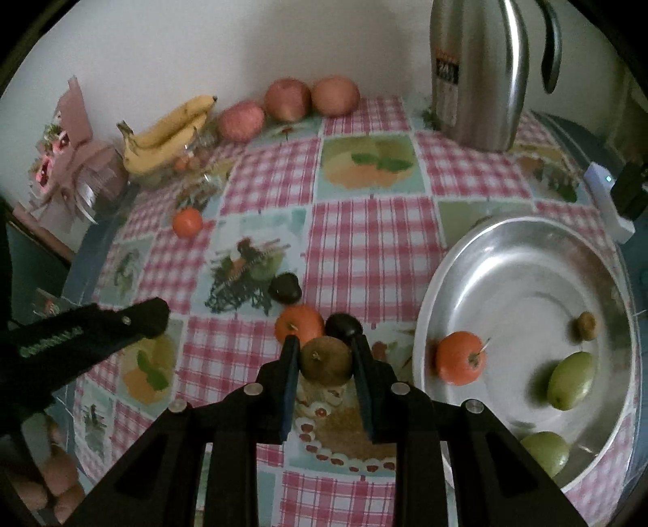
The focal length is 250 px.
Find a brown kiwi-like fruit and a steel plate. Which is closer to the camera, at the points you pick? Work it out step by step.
Brown kiwi-like fruit: pixel (325, 360), depth ≈ 10.6 cm
Steel plate: pixel (478, 260), depth ≈ 16.6 cm
Comparison: 10.6 < 16.6
Closer to the camera: brown kiwi-like fruit
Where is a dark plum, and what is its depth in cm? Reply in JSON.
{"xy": [343, 325], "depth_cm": 16.5}
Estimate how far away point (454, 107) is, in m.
0.208
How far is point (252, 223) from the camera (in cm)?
25.8
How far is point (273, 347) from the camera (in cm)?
19.4
